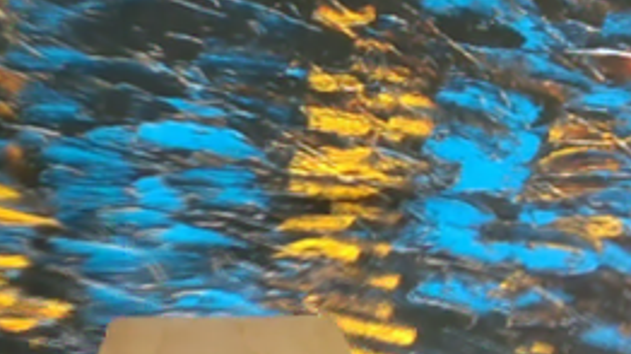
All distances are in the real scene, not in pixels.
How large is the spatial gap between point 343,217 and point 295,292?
1.24 inches

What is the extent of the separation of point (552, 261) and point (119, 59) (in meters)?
0.164

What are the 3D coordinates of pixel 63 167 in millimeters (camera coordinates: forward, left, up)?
(360, 84, 3)

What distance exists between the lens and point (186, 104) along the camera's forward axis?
0.362 meters

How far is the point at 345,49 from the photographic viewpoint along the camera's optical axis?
0.362 meters

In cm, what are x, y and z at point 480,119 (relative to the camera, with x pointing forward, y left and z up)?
(37.1, -5.5, 2.0)

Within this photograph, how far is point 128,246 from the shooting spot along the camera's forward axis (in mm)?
370

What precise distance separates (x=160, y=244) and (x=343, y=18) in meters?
0.099

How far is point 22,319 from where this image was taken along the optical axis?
37.4 cm

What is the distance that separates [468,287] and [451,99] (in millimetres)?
67

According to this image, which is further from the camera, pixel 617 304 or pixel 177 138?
pixel 617 304

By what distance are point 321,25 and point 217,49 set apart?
0.035 m

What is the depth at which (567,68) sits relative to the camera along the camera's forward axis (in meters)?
0.370

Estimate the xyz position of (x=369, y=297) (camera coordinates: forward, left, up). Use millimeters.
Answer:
(380, -18, -41)

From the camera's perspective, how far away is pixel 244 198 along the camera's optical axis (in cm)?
36.9

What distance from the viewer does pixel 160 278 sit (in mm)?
374

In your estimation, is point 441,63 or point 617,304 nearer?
point 441,63

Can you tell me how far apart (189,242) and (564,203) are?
0.424 feet

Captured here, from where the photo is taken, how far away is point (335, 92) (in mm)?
365

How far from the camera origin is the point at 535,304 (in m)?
0.389
